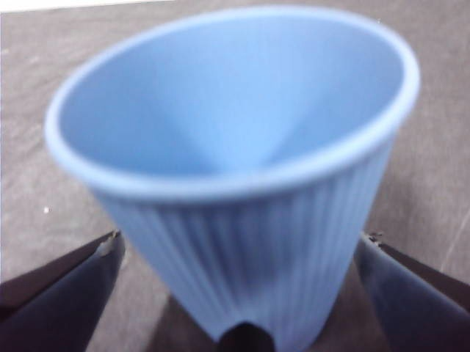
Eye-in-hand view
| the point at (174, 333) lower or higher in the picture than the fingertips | lower |
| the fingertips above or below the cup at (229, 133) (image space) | below |
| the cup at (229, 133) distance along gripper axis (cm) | 1.4 |
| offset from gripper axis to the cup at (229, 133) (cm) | 0.4 to the left and 4.0 up |
